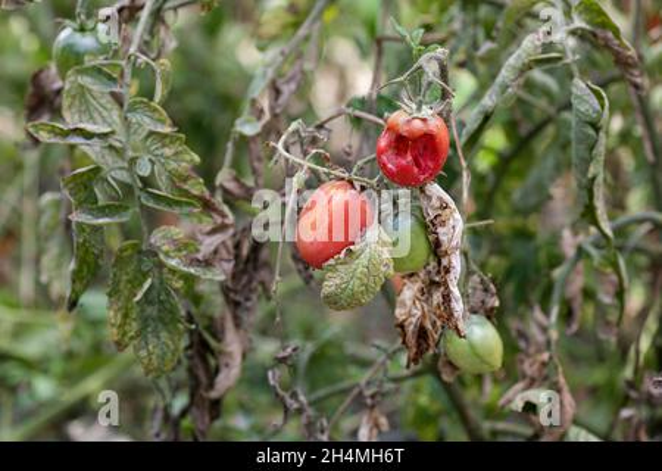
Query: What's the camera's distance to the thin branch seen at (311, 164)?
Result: 0.900 m.
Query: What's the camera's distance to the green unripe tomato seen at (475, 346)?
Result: 0.988 m.
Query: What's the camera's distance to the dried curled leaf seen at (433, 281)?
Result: 0.920 m.
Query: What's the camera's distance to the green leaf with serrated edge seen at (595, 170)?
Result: 1.009 m.
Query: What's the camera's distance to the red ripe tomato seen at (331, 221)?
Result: 0.884 m.
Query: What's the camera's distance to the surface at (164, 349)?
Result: 1.016 m.
